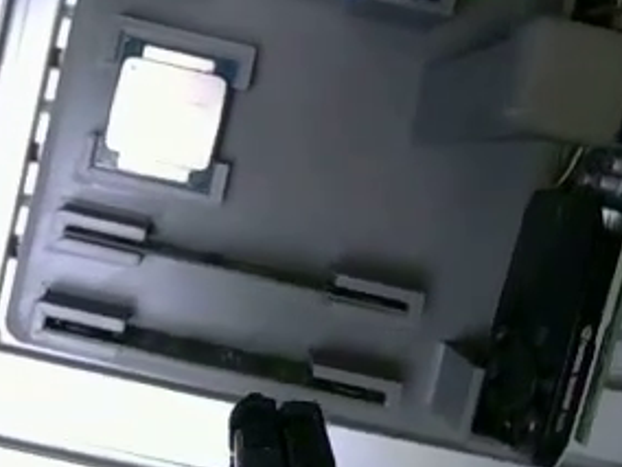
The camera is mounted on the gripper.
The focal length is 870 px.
**Locate the square silver processor with one point.**
167,115

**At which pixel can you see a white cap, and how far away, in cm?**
This image doesn't seem to have a white cap in it.

**The grey holder tray at 340,161 is less than 80 centimetres from camera, true?**
Yep.

**Locate any ram with one point.**
202,358

